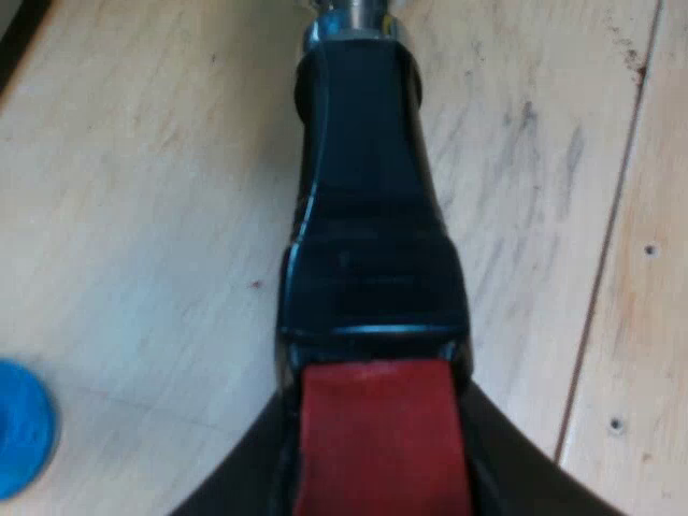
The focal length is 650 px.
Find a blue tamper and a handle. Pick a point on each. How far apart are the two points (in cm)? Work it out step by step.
Blue tamper: pixel (22, 425), depth ≈ 21.4 cm
Handle: pixel (366, 215), depth ≈ 9.7 cm
Offset across the image ≈ 12.4 cm
Depth offset = 21.4 − 9.7 = 11.7 cm
Total distance = √(offset across the image² + depth offset²) = √(12.4² + 11.7²) = 17.0 cm
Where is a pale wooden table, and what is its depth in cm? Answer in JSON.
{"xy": [141, 161], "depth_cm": 26.4}
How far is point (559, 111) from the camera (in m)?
0.28
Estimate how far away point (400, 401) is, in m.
0.08
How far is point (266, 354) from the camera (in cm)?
24.0
